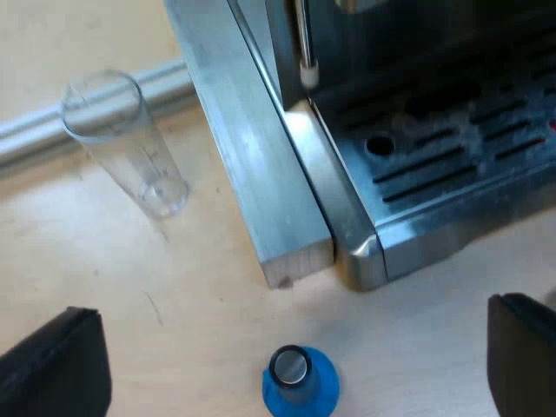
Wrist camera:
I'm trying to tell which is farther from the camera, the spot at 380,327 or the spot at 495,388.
The spot at 380,327.
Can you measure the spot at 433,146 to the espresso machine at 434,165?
1.5 centimeters.
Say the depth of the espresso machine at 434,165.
35.0 centimeters.
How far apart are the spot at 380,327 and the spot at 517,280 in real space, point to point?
10.1 centimeters.
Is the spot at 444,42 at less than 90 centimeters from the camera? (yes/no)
Yes.
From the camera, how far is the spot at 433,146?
35.6 centimeters.
